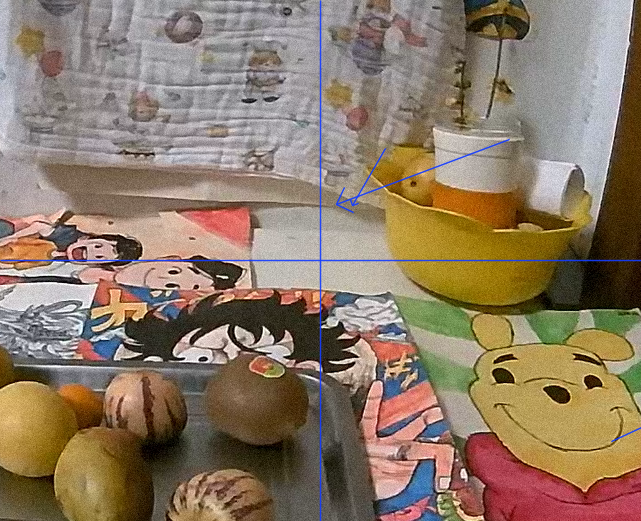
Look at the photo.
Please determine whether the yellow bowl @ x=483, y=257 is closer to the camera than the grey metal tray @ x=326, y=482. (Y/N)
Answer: N
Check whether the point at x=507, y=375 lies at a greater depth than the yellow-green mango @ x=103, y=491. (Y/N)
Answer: Y
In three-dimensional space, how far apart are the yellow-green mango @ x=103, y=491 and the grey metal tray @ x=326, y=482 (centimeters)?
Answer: ~14.1 cm
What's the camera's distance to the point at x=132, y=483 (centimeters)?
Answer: ~31.4 cm
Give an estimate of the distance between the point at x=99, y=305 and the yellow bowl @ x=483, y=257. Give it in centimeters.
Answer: ~33.0 cm
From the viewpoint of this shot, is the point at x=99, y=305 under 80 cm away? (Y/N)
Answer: Y
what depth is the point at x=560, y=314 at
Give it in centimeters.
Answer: ~61.9 cm
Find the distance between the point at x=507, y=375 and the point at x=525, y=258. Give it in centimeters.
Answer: ~10.6 cm
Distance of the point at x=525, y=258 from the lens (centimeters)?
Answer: ~56.7 cm
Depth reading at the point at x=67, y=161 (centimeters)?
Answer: ~63.1 cm
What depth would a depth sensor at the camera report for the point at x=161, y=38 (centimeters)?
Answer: ~62.6 cm
